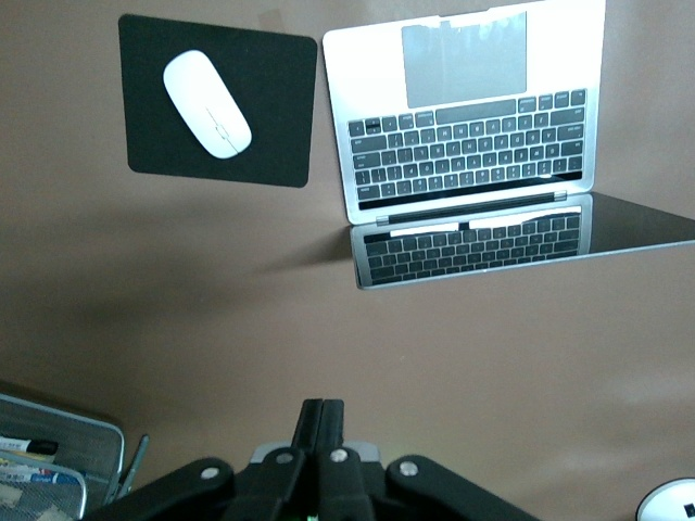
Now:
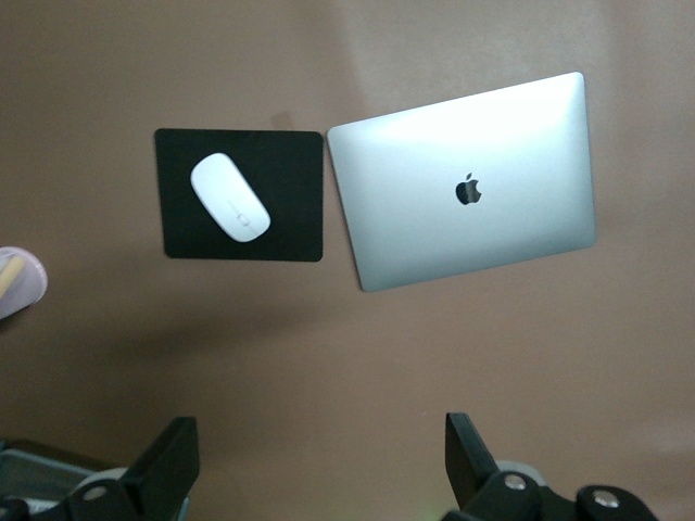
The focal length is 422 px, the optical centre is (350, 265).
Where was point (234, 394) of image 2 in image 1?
[202, 329]
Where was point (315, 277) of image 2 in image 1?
[298, 204]
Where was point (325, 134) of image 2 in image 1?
[320, 40]
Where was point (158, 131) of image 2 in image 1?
[123, 18]
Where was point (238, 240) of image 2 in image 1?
[215, 156]
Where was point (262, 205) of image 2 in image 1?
[244, 118]
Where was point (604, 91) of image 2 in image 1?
[624, 19]
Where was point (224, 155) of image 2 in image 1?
[202, 54]
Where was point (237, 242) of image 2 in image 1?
[213, 158]
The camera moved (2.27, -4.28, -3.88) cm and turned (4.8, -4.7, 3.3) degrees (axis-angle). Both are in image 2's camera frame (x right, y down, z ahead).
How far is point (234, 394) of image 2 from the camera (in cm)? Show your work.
In image 1: (202, 329)
Lens distortion: small
Without the rotation = (202, 329) rotated by (-4.8, 4.7, -3.3) degrees = (243, 371)
Shift in y = 371 - 394 = -23 px
Pixels from centre = 371 - 265 = 106 px
Depth = (focal length * move down - pixels from centre * move ahead) / shift = (422 * (-4.28) - 106 * (-3.88)) / (-23) = (-1806.16 - (-411.28)) / (-23) = -1394.88 / (-23) = 60.6 cm
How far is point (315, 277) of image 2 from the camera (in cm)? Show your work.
In image 1: (298, 204)
Lens distortion: small
Without the rotation = (298, 204) rotated by (-4.8, 4.7, -3.3) degrees = (331, 242)
Shift in y = 242 - 277 = -35 px
Pixels from centre = 242 - 265 = -23 px
Depth = (focal length * move down - pixels from centre * move ahead) / shift = (422 * (-4.28) - (-23) * (-3.88)) / (-35) = (-1806.16 - 89.24) / (-35) = -1895.4 / (-35) = 54.2 cm
